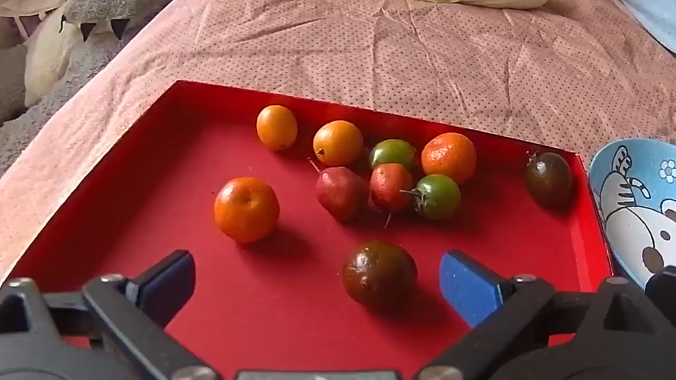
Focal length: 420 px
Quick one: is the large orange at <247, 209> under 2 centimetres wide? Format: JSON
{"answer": false}

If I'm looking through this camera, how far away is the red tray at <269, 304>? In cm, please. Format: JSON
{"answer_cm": 22.6}

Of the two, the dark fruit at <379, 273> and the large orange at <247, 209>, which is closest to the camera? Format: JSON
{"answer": "dark fruit"}

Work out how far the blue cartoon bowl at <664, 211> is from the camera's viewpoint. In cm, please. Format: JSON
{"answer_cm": 27.4}

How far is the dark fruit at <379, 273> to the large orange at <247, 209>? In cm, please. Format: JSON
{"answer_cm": 8.3}

